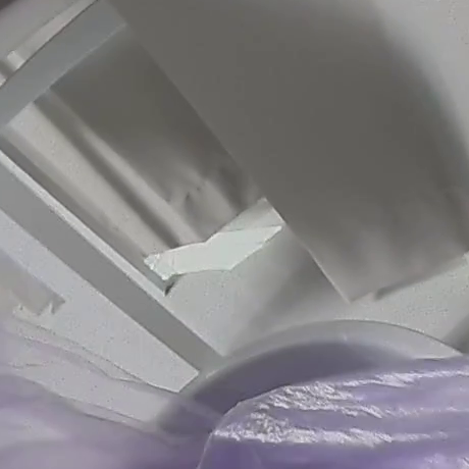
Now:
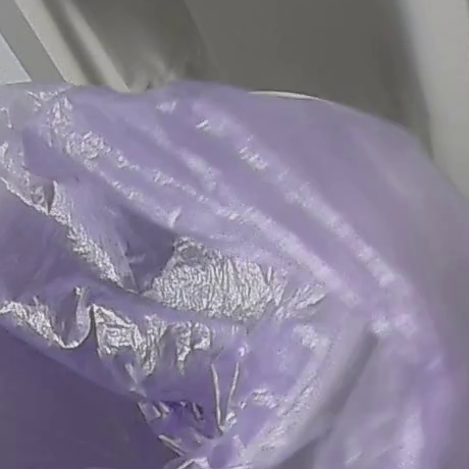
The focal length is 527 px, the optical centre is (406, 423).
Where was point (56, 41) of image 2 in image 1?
[85, 168]
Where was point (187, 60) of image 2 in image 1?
[218, 167]
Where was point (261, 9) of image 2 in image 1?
[299, 134]
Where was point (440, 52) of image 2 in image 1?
out of view
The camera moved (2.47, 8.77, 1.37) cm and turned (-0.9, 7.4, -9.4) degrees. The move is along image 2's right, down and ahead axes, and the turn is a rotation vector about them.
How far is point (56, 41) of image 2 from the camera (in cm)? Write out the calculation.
Match in image 1: (85, 168)
Lens distortion: too large to triangulate
Estimated depth: about 55.0 cm
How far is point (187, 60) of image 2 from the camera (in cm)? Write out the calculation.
Match in image 1: (218, 167)
Lens distortion: too large to triangulate
Estimated depth: about 60.3 cm
